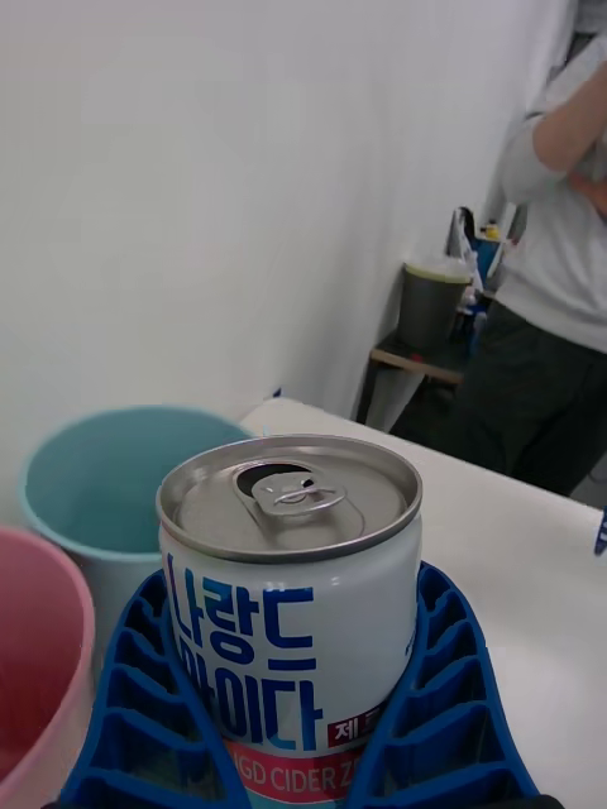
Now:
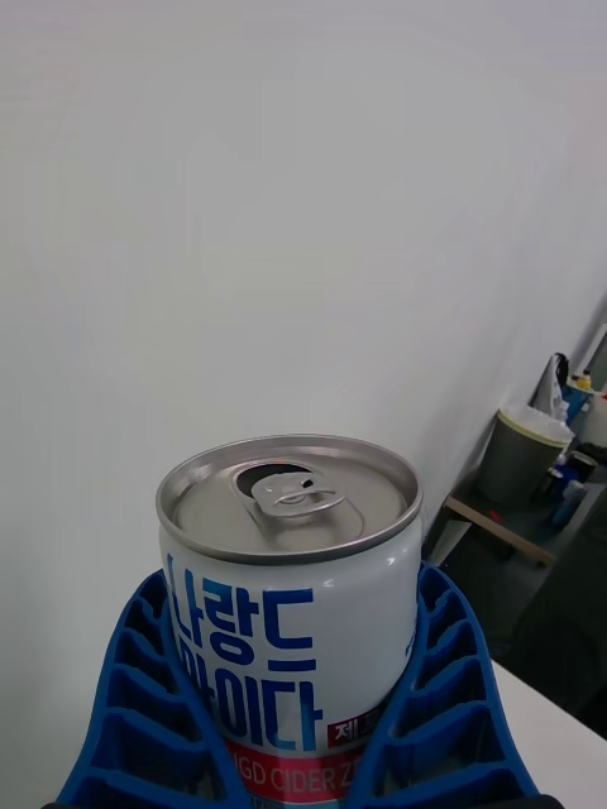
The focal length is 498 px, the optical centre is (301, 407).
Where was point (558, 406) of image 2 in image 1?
[469, 258]
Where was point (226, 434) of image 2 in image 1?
[108, 245]
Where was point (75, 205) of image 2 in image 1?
out of view
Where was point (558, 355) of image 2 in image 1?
[461, 209]
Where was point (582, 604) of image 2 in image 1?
[486, 400]
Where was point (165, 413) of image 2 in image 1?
[44, 218]
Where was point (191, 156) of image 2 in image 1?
out of view
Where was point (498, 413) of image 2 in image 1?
[405, 266]
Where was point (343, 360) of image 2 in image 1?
[203, 187]
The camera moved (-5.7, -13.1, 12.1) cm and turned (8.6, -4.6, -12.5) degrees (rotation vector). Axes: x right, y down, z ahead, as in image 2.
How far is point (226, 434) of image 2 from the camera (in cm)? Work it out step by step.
In image 1: (108, 245)
Lens distortion: small
Without the rotation = (108, 245) rotated by (-8.6, 4.6, 12.5) degrees = (188, 296)
Shift in y = 296 - 434 = -138 px
Pixels from centre = 296 - 407 = -111 px
Depth = (focal length × move down - pixels from centre × move ahead) / shift = (498 × (-13.1) - (-111) × 12.1) / (-138) = (-6523.8 - (-1343.1)) / (-138) = -5180.7 / (-138) = 37.5 cm
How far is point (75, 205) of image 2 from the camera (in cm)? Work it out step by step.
In image 1: out of view, so can't triangulate
Depth ≈ 20.7 cm
